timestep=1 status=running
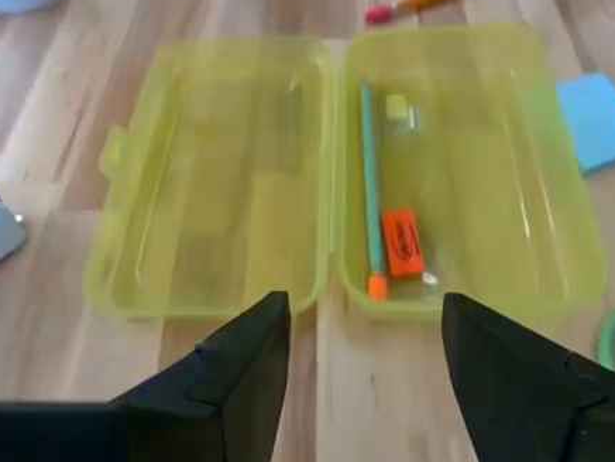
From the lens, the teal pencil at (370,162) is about 313 mm away.
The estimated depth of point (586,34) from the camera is 385 mm.
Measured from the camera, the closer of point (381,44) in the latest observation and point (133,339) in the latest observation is point (133,339) in the latest observation.
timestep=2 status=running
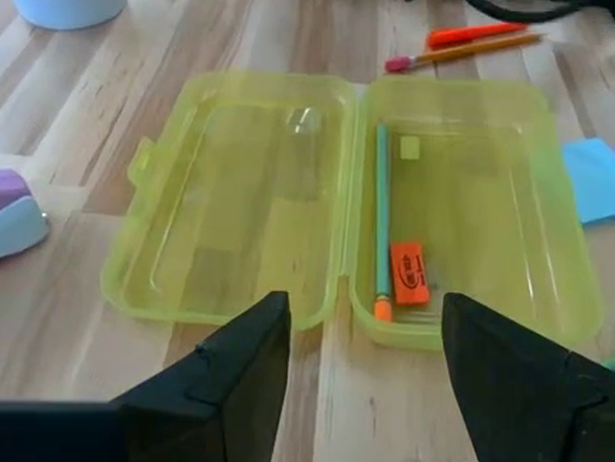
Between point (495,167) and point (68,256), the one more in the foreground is point (68,256).
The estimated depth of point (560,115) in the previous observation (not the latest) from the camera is 275 mm.
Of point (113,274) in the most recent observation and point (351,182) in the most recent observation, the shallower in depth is point (113,274) in the most recent observation.
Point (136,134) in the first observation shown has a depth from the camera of 332 mm.
